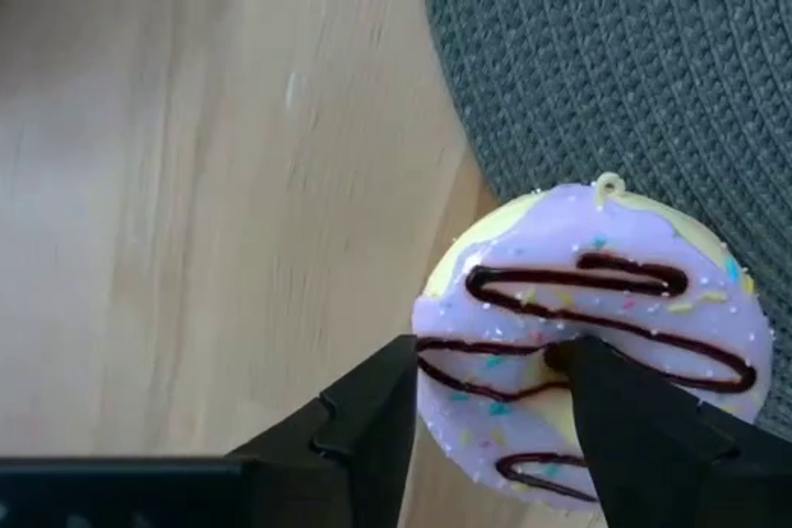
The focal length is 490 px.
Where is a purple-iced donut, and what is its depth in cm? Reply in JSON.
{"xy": [619, 319], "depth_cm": 9.7}
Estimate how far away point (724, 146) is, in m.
0.12
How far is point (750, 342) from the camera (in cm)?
9.7
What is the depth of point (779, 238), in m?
0.13
